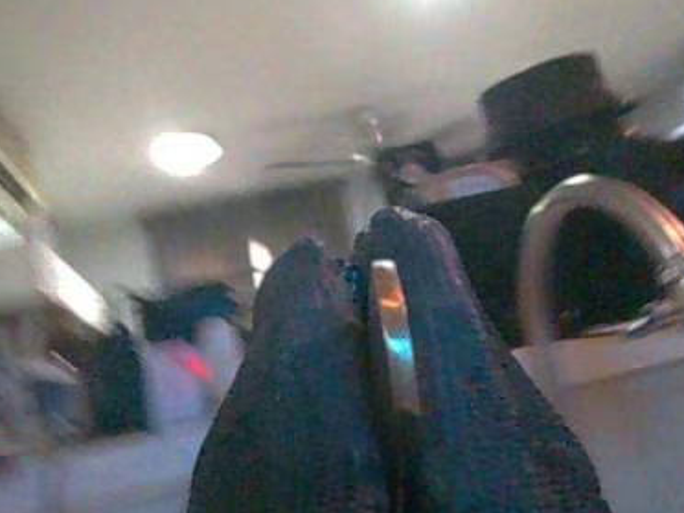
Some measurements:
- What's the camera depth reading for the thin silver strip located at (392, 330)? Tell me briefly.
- 71 mm, roughly.
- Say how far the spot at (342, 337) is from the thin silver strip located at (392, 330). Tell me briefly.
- 5 mm or so.
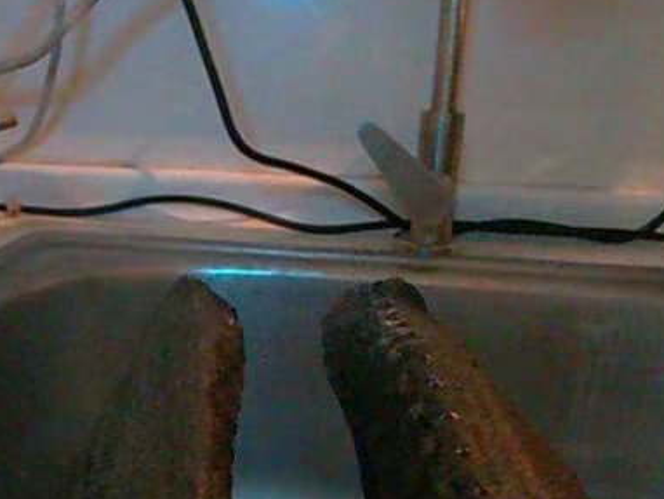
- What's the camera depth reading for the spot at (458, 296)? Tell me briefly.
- 421 mm, roughly.
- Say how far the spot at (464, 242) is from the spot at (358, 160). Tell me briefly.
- 91 mm or so.
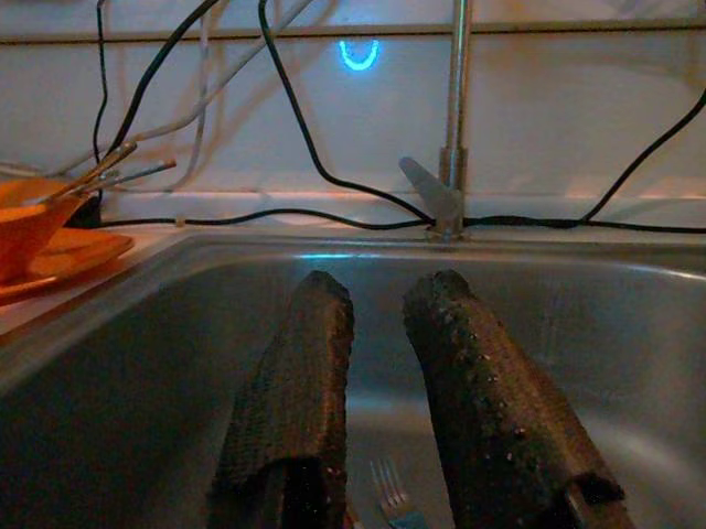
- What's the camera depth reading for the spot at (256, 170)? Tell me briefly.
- 497 mm, roughly.
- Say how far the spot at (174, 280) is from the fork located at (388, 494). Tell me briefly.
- 247 mm or so.
